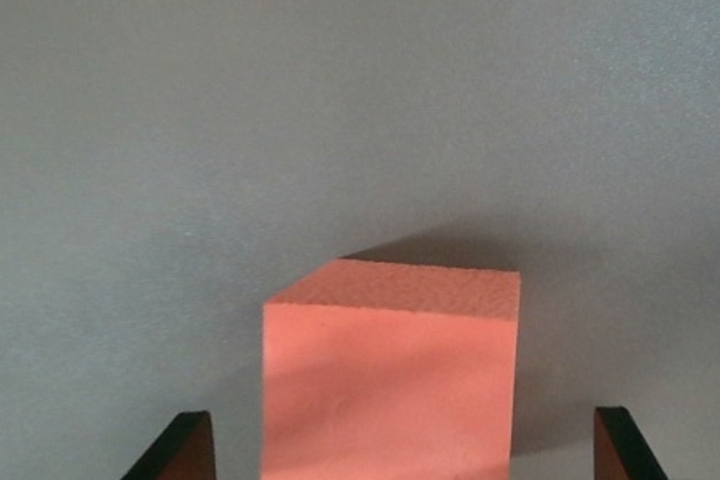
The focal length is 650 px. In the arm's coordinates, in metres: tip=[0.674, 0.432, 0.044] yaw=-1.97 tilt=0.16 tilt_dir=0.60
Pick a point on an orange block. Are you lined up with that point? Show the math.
Orange block: pixel (388, 357)
Where the gripper would land: (404, 420)
Offset right in the picture ≈ 0.001 m
Offset up in the picture ≈ 0.022 m
Picture right, in the arm's axes = (cos(yaw), sin(yaw)) = (cos(-1.97), sin(-1.97)) = (-0.389, -0.921)
Picture up, in the arm's axes = (-sin(yaw), cos(yaw)) = (0.921, -0.389)
Move = offset right × picture right + offset up × picture up = 0.001 × (-0.389, -0.921) + 0.022 × (0.921, -0.389) = (0.020, -0.009) m
Goal = tip + move = (0.674, 0.432) + (0.020, -0.009) = (0.694, 0.423) m
Length of the move = √(0.020² + (-0.009)²) = 0.022 m
Lined up (within 0.02 m)? 0.022 ≥ 0.02, so no
